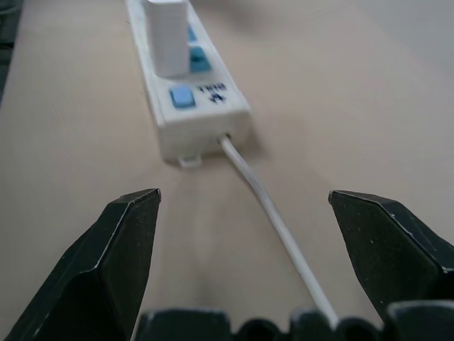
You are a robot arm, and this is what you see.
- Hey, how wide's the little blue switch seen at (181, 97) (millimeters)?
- roughly 14 millimetres
